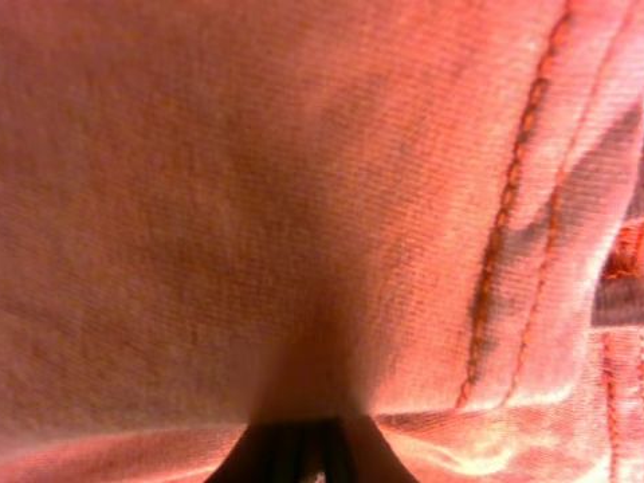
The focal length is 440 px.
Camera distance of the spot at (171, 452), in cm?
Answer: approximately 9.4 centimeters
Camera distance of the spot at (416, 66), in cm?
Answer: approximately 5.2 centimeters
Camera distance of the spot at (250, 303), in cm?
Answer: approximately 6.5 centimeters
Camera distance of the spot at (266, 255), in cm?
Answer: approximately 6.2 centimeters
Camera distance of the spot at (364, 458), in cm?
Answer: approximately 6.1 centimeters
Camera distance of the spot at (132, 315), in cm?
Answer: approximately 6.7 centimeters
